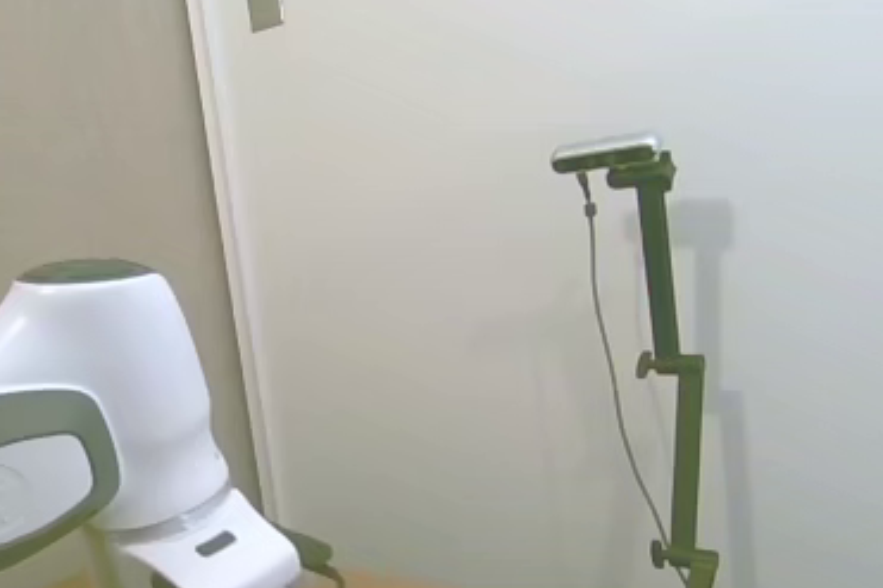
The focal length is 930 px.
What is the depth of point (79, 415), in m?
0.43
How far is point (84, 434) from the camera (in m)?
0.43
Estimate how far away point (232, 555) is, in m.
0.47
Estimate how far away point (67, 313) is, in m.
0.43
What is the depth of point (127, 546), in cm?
47.9
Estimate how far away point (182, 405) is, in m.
0.47
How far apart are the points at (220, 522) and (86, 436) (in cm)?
9.5
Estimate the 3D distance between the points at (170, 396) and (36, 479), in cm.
7.8
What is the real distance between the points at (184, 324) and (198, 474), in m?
0.08
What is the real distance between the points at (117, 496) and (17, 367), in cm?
7.9
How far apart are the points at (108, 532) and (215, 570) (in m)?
0.06
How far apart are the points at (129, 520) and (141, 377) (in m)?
0.08
